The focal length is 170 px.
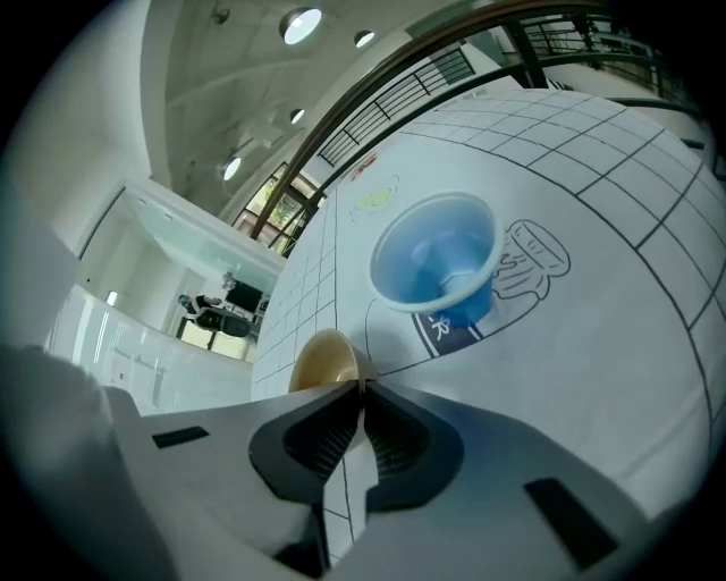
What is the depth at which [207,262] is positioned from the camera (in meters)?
1.73

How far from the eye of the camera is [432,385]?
0.411 ft

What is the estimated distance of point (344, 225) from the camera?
40.5cm

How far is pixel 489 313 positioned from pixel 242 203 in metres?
5.14

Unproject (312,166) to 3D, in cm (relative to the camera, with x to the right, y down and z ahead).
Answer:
(-173.3, -427.7, 486.0)

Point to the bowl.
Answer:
(320, 360)

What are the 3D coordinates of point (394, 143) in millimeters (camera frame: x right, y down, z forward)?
(95, -466, 428)

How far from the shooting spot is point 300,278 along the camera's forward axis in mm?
471

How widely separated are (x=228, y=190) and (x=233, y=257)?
3.22 meters

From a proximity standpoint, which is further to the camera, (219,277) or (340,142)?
(340,142)

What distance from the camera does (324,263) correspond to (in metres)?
0.39

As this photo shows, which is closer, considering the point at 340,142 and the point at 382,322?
the point at 382,322

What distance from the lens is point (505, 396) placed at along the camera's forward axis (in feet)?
0.28

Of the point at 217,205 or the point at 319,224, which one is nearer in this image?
the point at 319,224

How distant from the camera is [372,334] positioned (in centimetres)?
19.6

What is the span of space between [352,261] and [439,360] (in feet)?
0.74

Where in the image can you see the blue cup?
(437, 258)

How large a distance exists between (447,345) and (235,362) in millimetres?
1681

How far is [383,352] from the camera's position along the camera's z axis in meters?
0.17
